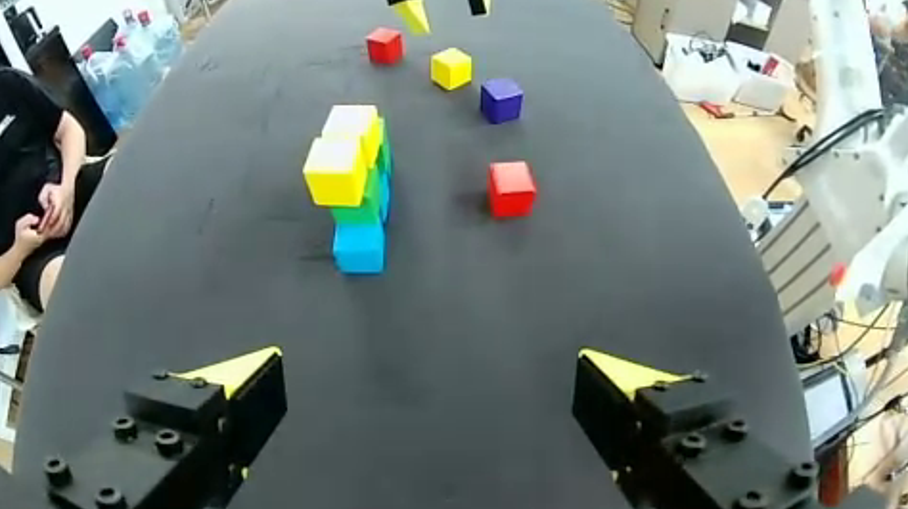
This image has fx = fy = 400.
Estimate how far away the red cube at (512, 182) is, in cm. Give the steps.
Real size ≈ 4.3 cm
Opposite edges: (512, 161), (512, 217)
Size in pixels = 217 - 161 = 56 px
Distance = focal length * real size / size in pixels = 400 * 4.3 / 56 = 30.7 cm
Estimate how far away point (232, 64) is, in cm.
48.3
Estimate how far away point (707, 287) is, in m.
0.262
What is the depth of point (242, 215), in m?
0.322
